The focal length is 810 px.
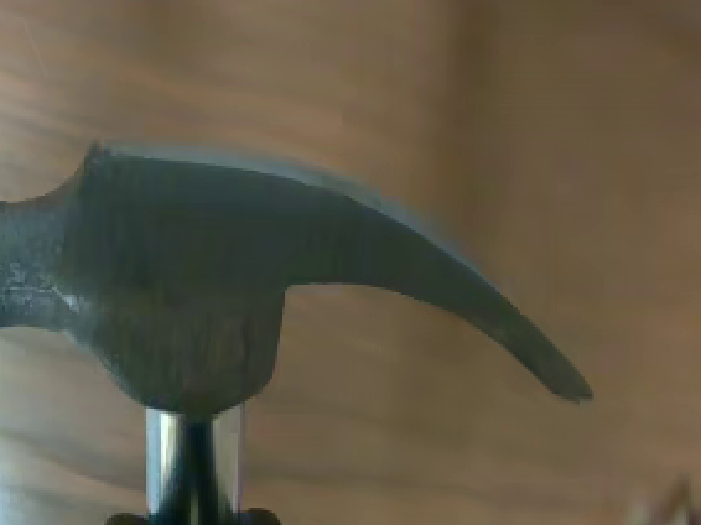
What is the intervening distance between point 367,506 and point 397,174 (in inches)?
4.17

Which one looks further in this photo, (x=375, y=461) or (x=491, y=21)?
(x=375, y=461)

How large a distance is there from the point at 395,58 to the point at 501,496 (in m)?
0.142

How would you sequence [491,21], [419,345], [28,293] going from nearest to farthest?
[28,293]
[491,21]
[419,345]

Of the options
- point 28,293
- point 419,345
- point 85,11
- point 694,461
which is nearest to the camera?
point 28,293

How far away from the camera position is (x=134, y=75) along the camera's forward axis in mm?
210

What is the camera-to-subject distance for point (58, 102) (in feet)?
0.678

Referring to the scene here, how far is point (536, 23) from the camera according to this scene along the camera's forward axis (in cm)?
23.1

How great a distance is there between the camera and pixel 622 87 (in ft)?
0.792

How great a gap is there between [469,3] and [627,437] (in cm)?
14.3

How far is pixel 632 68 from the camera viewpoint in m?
0.241

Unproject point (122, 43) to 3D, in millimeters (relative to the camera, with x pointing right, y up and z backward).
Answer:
(-60, 58, -207)

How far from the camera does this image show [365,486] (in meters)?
0.259

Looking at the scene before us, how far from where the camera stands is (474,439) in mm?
262

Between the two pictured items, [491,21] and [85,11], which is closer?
[85,11]

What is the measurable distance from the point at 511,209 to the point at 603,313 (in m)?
0.045

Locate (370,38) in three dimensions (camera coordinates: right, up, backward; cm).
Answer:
(0.4, 6.0, -22.2)

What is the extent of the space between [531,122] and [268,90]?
0.241 feet

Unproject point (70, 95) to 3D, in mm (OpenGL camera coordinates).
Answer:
(-75, 45, -207)

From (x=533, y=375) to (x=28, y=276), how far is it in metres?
0.216

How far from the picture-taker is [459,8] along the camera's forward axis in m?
0.225

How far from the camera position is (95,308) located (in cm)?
6.4

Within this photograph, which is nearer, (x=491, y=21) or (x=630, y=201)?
(x=491, y=21)
